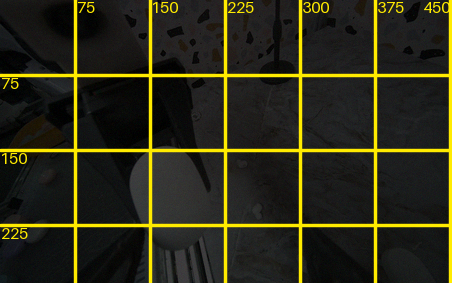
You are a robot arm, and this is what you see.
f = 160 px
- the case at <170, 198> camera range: 9.2 centimetres.
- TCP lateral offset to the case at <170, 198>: Left 2.9 centimetres.
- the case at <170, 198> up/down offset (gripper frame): Up 1.8 centimetres.
